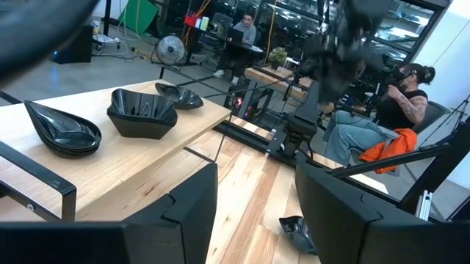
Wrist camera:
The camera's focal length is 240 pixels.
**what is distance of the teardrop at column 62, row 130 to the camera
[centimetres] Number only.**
26.4

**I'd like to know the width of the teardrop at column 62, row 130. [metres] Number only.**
0.073

